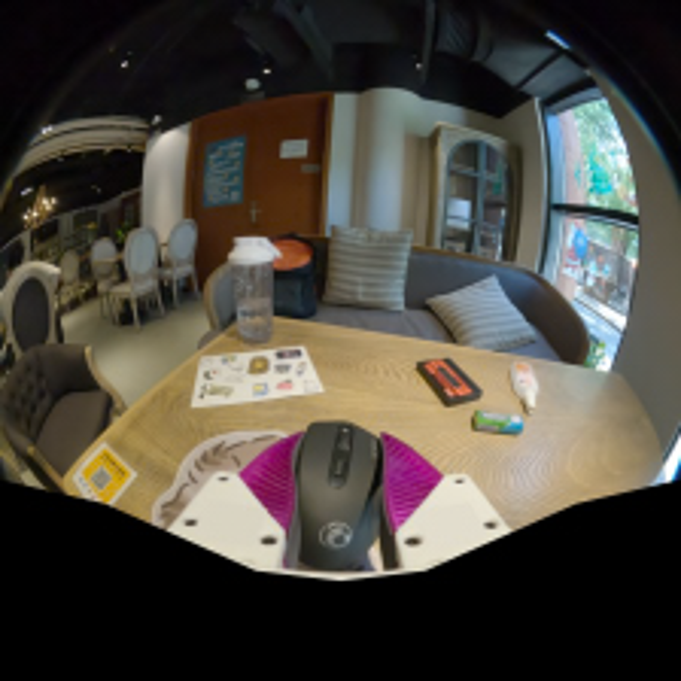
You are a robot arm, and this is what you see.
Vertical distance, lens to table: 28 centimeters.
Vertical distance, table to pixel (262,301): 10 centimeters.
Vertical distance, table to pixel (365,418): 0 centimeters.
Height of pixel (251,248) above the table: 21 centimeters.
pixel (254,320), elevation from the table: 6 centimeters.
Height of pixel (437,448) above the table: 0 centimeters.
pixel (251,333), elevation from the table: 3 centimeters.
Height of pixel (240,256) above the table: 19 centimeters.
